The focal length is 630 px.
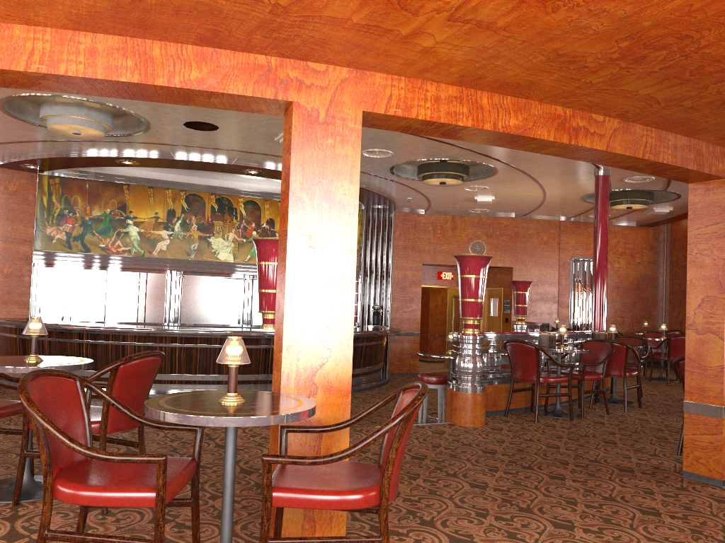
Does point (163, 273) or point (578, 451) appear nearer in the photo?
point (578, 451)

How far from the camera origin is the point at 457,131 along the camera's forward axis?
333cm

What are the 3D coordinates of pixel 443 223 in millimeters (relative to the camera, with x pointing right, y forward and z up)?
(1794, 13890, 1266)

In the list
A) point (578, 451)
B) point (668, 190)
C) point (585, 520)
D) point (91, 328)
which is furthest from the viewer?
point (668, 190)

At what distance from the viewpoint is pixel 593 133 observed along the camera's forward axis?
3575mm

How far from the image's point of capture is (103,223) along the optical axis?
37.2ft

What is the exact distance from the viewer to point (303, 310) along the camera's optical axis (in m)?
2.93

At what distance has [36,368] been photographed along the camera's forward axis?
3281 mm

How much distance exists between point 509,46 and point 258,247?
2994 mm

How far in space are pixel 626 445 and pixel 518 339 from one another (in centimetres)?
144

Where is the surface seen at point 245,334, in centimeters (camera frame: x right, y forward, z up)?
(-171, 917, -80)

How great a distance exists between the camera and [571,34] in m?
2.57

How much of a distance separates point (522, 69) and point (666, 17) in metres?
0.70

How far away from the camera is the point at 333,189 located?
118 inches

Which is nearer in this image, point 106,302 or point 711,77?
point 711,77

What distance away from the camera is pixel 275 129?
7.66 meters

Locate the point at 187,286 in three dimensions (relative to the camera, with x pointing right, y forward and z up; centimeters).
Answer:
(-340, 1217, -13)

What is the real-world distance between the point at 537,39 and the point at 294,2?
102 centimetres

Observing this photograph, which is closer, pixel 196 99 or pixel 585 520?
pixel 196 99

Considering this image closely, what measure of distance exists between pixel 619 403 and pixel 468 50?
20.4ft

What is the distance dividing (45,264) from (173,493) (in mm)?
10191

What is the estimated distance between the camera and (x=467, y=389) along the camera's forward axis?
5.92 m

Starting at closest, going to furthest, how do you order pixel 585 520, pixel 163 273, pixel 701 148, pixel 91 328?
pixel 585 520, pixel 701 148, pixel 91 328, pixel 163 273
